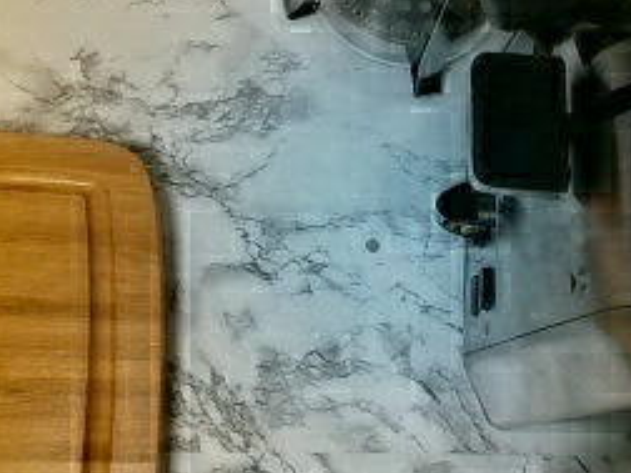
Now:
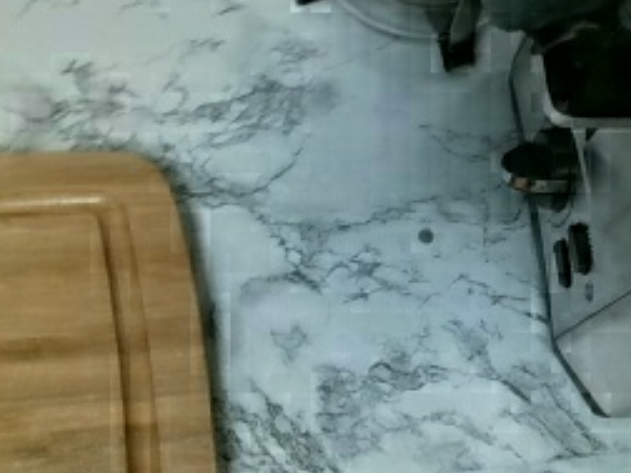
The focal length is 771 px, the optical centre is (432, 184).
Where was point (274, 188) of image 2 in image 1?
[244, 186]
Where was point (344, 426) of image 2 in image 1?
[275, 401]
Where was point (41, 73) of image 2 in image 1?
[52, 58]
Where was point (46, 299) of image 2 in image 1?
[34, 265]
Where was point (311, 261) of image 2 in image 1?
[268, 255]
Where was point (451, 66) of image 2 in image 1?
[419, 93]
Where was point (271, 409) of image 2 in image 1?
[215, 378]
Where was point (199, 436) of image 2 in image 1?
[148, 397]
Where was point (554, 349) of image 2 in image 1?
[463, 361]
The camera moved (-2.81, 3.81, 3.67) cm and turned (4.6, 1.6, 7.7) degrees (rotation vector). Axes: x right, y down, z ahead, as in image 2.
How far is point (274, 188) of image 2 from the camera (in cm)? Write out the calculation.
Match in image 1: (244, 186)
Lens distortion: small
Without the rotation = (244, 186) rotated by (-4.6, -1.6, -7.7) degrees = (226, 275)
Disparity in y = 275 − 188 = 87 px
Pixels from centre = 275 − 184 = 91 px
Depth = (focal length × move down − pixels from centre × move ahead) ÷ disparity = (771 × 3.81 − 91 × 3.67) ÷ 87 = (2937.51 − 333.97) ÷ 87 = 2603.54 ÷ 87 = 29.9 cm
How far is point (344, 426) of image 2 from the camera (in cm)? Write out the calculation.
Match in image 1: (275, 401)
Lens distortion: small
Without the rotation = (275, 401) rotated by (-4.6, -1.6, -7.7) degrees = (284, 492)
Disparity in y = 492 − 426 = 66 px
Pixels from centre = 492 − 184 = 308 px
Depth = (focal length × move down − pixels from centre × move ahead) ÷ disparity = (771 × 3.81 − 308 × 3.67) ÷ 66 = (2937.51 − 1130.36) ÷ 66 = 1807.15 ÷ 66 = 27.4 cm
